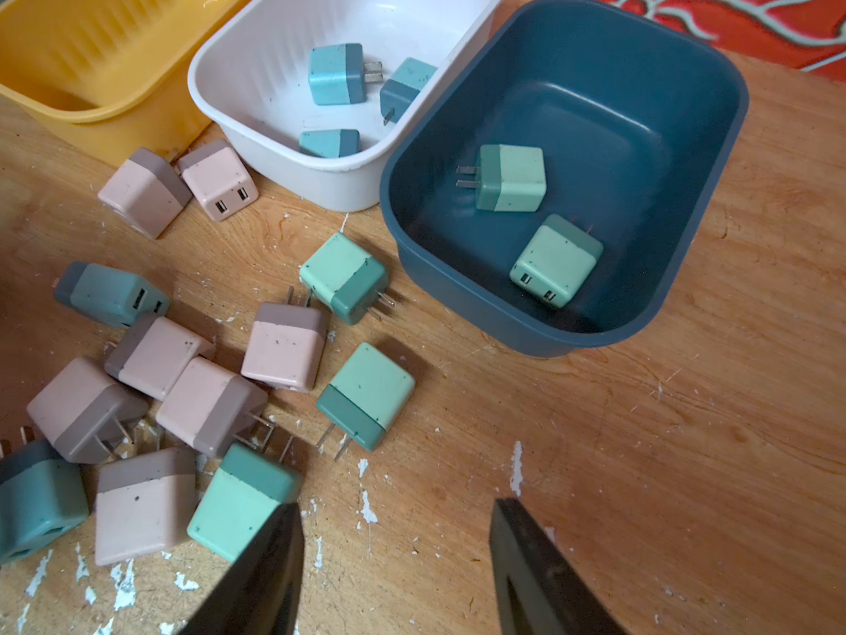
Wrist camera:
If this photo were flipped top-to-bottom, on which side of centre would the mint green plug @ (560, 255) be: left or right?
right
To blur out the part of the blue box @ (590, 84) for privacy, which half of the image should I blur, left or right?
right
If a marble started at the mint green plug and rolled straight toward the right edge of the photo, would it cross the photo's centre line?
no
